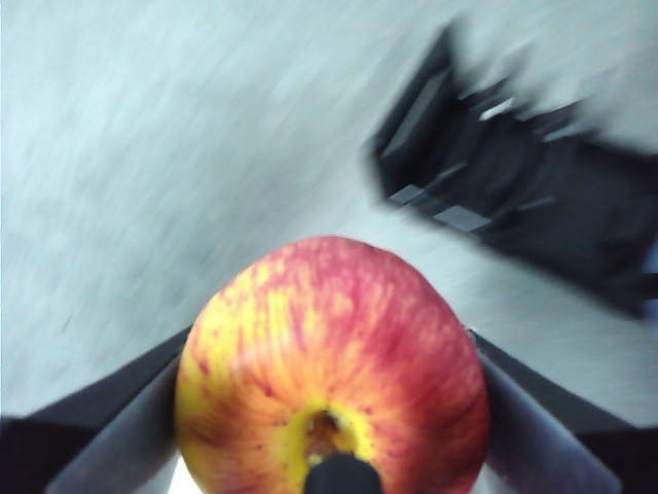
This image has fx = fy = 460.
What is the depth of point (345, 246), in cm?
9.6
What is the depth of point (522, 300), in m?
0.312
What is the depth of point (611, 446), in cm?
7.2
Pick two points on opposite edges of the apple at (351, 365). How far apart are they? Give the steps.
Real size ≈ 6.1 cm
Endpoints: (180, 365), (479, 365)
Size in the image = 479 - 180 = 299 px
